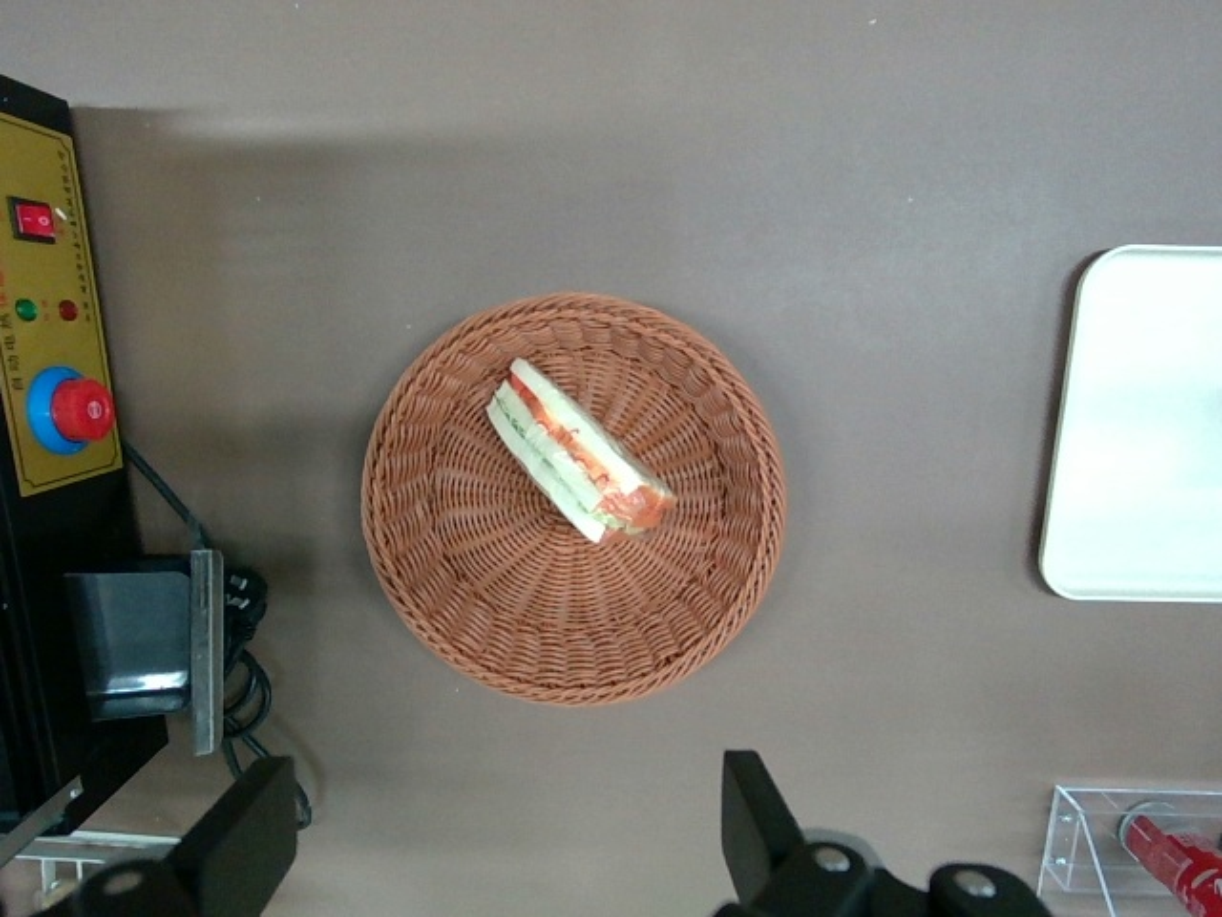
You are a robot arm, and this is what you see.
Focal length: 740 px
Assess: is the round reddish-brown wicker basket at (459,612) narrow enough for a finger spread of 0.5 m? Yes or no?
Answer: yes
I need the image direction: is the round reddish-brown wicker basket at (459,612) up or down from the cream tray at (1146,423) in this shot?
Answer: down
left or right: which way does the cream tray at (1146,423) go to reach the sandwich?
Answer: left
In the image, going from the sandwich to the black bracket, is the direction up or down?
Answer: down
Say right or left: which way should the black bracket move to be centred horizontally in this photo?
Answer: right
